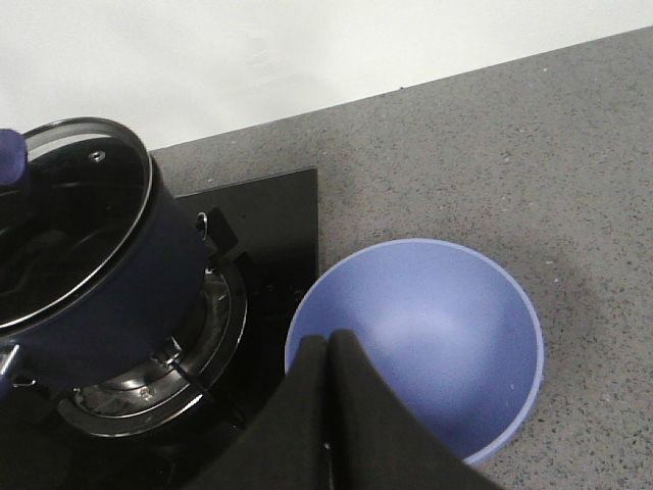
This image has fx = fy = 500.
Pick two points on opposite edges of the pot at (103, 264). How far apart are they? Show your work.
Physical size ≈ 18.9 cm
Edges: (104, 119), (104, 380)
Apparent size = 380 - 119 = 261 px
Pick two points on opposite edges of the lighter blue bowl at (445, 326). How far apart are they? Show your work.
Physical size ≈ 14.8 cm
Edges: (319, 279), (536, 390)
Apparent size = √((536 - 319)² + (390 - 279)²) = 244 px
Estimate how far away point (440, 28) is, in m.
0.54
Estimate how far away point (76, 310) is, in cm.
28.8
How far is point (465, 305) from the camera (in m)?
0.35
